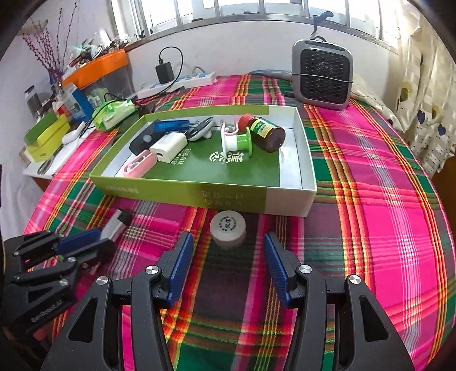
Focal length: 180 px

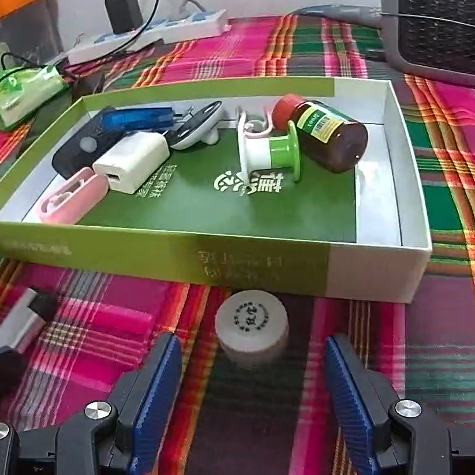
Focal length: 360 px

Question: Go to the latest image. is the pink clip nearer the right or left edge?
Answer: left

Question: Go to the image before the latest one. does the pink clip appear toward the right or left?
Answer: left

